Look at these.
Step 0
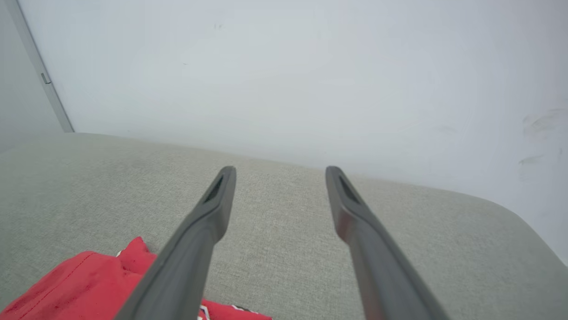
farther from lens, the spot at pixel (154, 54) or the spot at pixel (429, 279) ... the spot at pixel (154, 54)
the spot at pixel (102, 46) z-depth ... 25.0 in
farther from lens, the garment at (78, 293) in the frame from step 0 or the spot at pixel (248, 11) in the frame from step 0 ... the spot at pixel (248, 11) in the frame from step 0
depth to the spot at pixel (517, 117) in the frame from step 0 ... 18.7 in
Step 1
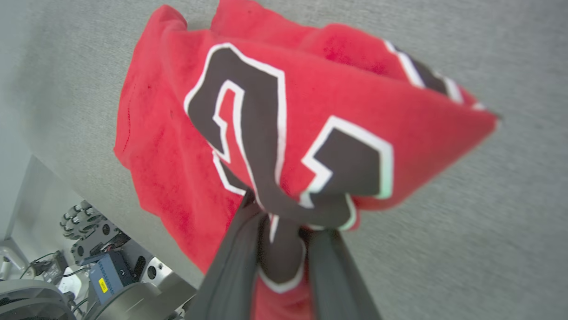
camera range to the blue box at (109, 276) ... 18.9 in
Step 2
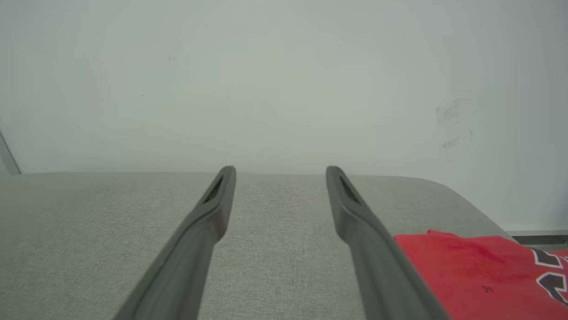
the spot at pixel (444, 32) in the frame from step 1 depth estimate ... 5.4 in
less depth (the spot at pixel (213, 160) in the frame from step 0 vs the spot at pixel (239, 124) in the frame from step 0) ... the spot at pixel (213, 160) in the frame from step 0
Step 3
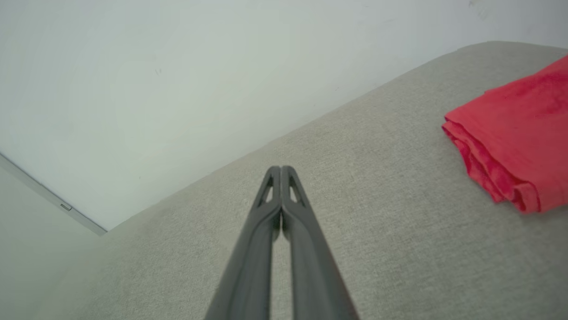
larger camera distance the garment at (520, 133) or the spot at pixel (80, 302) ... the spot at pixel (80, 302)
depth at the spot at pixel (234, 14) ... 20.5 in
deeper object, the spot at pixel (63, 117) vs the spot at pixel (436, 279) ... the spot at pixel (63, 117)
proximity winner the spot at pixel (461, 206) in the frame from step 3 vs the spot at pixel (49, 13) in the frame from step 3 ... the spot at pixel (461, 206) in the frame from step 3
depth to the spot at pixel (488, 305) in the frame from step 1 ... 5.3 in
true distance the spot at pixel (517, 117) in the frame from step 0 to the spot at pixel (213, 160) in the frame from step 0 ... 25.4 in
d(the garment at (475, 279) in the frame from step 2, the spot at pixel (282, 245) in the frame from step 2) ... 8.3 in
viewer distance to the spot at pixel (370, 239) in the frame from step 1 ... 6.0 in
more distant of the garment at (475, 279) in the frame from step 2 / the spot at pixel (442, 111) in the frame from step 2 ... the spot at pixel (442, 111) in the frame from step 2
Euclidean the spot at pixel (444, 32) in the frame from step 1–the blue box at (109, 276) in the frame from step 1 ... 26.8 in
